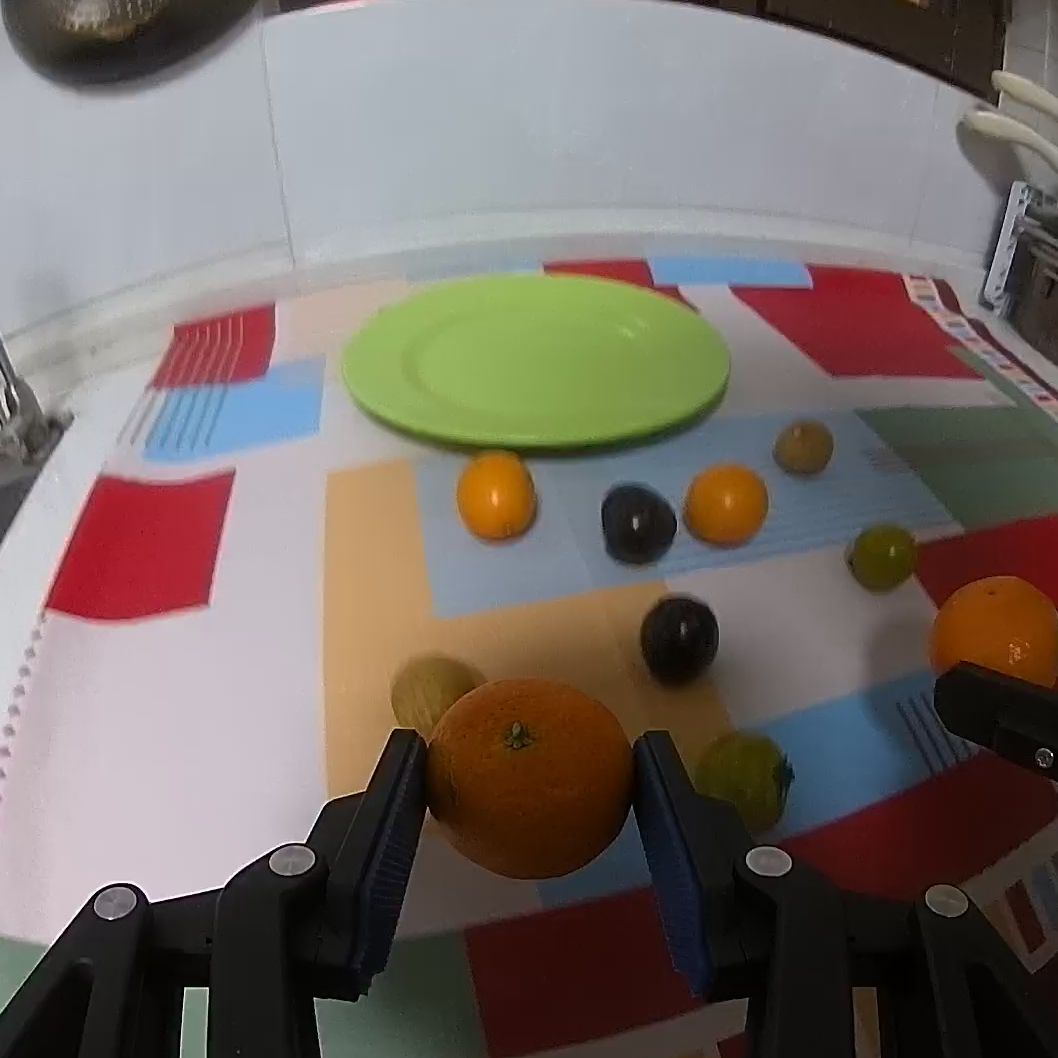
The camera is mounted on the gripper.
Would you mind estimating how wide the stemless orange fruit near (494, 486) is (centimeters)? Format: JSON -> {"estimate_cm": 3.0}
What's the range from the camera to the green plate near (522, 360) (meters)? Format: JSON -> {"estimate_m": 0.338}
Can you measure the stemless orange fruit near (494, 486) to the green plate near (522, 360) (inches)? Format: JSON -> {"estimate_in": 5.7}
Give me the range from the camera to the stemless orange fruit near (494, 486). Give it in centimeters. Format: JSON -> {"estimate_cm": 22.8}
